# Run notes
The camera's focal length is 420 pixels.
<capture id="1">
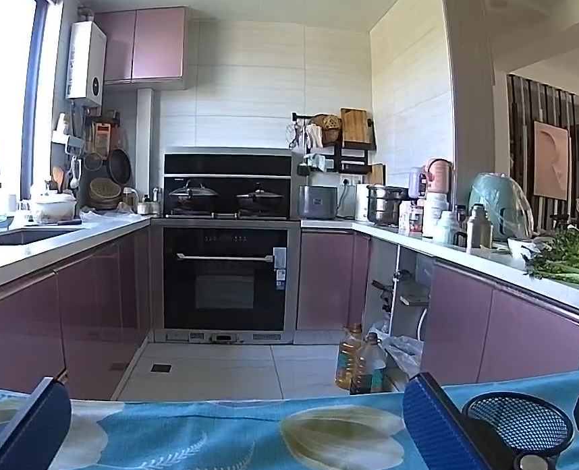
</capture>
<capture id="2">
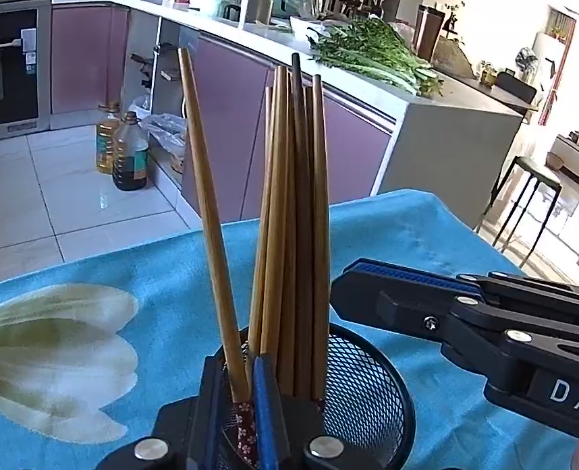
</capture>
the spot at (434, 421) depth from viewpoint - 26 centimetres
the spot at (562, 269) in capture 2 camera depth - 282 centimetres
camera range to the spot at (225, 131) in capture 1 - 287 centimetres
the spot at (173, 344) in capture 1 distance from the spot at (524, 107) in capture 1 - 353 centimetres
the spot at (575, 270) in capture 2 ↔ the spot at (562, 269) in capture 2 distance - 23 centimetres
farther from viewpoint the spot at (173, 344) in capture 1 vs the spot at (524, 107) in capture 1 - the spot at (524, 107) in capture 1
